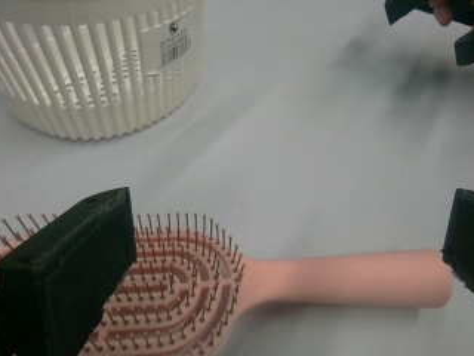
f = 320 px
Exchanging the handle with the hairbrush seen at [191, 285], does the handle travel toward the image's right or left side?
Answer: left
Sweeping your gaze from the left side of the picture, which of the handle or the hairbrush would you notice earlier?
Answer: the hairbrush
